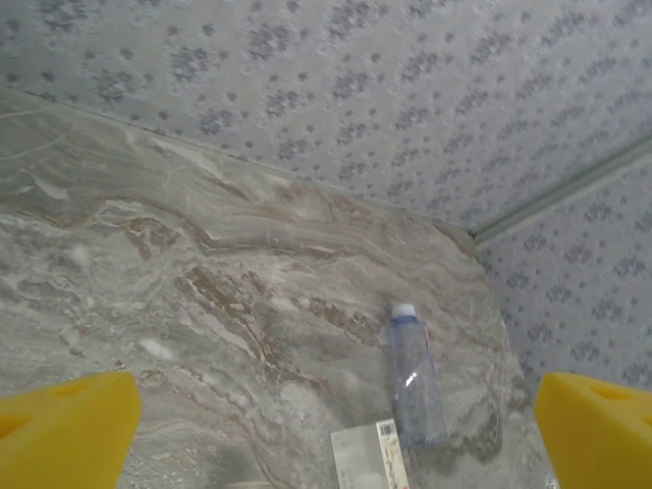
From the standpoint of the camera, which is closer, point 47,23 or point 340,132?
point 47,23

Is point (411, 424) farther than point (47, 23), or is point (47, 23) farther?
point (411, 424)

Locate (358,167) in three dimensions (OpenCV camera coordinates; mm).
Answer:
(43, -124, 641)

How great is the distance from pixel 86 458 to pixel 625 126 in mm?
847

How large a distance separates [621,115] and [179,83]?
0.676 meters

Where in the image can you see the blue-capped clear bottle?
[413, 372]

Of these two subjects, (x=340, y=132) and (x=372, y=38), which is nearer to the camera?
(x=372, y=38)

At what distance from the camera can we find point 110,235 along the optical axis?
1.269 ft

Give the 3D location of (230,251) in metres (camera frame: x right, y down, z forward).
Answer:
(-0.117, 0.007, 0.467)

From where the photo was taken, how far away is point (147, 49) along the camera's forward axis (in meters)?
0.401

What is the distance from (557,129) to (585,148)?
110 millimetres

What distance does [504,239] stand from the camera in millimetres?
893

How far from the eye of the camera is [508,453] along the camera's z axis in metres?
0.614

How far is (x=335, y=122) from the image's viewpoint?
0.543 m

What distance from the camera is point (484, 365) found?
684mm

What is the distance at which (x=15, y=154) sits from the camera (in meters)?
0.367

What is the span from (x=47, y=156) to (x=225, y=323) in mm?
238

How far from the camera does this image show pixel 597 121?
648mm
